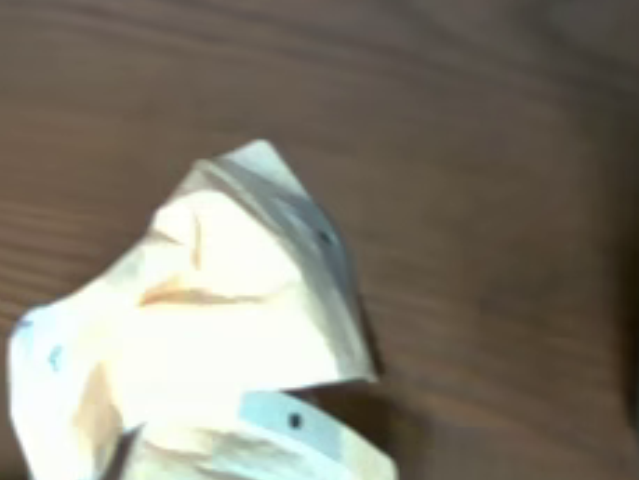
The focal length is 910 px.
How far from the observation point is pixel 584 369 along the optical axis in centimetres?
44.2

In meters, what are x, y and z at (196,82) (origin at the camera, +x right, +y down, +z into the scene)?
(-0.071, -0.090, 0.530)

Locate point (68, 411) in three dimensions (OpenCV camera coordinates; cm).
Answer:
(-11.5, 7.9, 41.0)

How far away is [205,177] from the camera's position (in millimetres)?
461

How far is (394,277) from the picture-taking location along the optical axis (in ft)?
1.545

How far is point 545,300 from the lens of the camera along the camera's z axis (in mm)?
458

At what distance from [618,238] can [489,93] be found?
10.8 centimetres

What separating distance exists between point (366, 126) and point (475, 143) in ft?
0.198

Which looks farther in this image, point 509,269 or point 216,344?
point 509,269

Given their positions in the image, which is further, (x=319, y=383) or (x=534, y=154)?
(x=534, y=154)

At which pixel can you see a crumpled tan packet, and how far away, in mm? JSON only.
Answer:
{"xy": [221, 445], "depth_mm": 427}

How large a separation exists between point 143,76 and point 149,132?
0.038 meters

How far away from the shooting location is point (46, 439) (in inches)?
16.11

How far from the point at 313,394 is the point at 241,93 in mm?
182

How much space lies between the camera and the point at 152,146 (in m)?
0.516

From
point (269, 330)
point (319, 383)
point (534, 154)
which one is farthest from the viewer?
point (534, 154)

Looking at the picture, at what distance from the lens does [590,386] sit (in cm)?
43.8

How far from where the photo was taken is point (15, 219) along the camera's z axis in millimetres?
505
